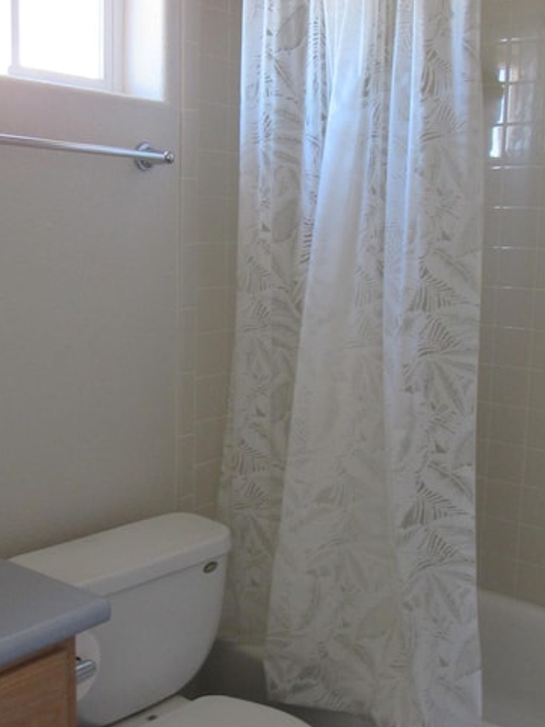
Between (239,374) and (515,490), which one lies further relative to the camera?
(515,490)

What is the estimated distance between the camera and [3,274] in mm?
1816

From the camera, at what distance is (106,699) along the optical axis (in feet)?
6.02

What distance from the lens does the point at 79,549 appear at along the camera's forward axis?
189cm

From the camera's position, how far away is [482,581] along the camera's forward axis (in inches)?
107

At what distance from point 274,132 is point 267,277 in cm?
34

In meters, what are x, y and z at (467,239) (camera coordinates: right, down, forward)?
(0.39, -0.25, 1.82)

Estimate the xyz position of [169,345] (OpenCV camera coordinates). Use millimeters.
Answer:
(-250, -45, 2202)

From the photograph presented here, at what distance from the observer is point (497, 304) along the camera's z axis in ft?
8.62

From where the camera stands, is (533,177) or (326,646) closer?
(326,646)

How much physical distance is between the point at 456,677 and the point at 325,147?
3.83ft

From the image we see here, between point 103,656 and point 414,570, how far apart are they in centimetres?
66

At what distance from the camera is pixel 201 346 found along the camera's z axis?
2281 millimetres

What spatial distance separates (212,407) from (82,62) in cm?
89

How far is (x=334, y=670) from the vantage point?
2.09 m

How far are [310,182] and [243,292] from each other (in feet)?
1.06

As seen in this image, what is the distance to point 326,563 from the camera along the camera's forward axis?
2070mm

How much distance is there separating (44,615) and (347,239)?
1.04m

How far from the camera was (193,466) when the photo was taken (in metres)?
2.30

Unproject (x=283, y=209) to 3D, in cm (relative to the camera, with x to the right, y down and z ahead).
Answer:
(2, -36, 211)

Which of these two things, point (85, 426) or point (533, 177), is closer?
point (85, 426)
